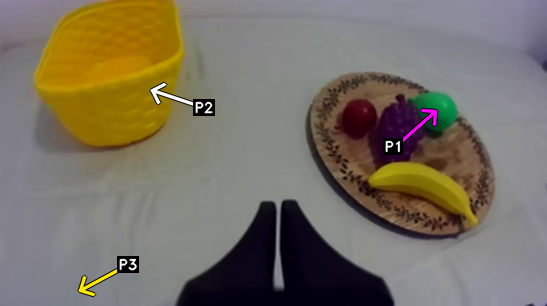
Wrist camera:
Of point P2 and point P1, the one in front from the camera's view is point P2.
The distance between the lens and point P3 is 282 millimeters.
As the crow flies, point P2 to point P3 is 246 millimeters.
